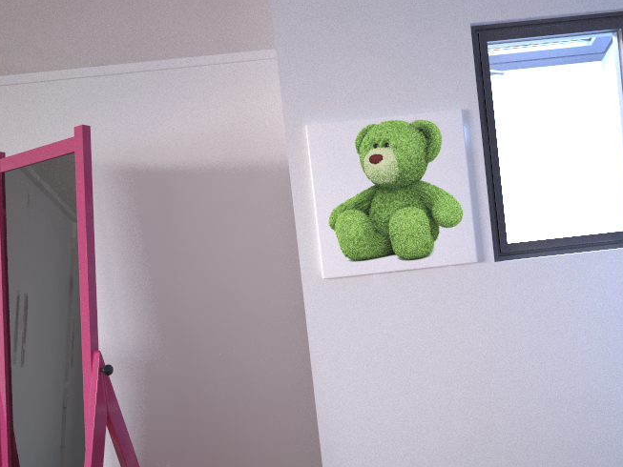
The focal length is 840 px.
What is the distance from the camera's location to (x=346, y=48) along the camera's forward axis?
96.4 inches

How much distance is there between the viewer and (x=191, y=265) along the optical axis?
282 cm

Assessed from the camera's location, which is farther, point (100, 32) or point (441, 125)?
point (100, 32)

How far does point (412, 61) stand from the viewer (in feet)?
8.01

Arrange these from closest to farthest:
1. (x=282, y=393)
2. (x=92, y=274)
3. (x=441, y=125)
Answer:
(x=92, y=274) < (x=441, y=125) < (x=282, y=393)

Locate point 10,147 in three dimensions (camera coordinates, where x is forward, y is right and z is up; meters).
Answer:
(2.84, -0.97, 0.28)

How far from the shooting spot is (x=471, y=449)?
2.41m

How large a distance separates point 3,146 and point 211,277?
2.60 ft

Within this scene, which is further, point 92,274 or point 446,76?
point 446,76

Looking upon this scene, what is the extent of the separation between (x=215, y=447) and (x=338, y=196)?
3.22 ft

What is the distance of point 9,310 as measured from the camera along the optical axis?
8.35 feet

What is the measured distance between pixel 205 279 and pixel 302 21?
0.90m

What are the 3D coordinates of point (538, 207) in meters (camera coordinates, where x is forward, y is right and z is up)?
(2.48, 0.68, 0.08)

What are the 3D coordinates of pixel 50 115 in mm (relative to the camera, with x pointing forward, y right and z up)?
(2841, -845, 379)

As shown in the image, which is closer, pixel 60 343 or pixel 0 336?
pixel 60 343

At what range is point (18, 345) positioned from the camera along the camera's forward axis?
2.50m

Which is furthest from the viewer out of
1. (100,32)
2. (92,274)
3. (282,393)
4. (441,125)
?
(282,393)

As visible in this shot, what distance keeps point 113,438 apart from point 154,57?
124 centimetres

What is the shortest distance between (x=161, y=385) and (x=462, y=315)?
3.42 feet

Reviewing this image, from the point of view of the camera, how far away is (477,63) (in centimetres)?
247

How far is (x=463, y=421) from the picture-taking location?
241 cm

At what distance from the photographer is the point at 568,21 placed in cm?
247

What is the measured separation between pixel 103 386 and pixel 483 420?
1067 mm
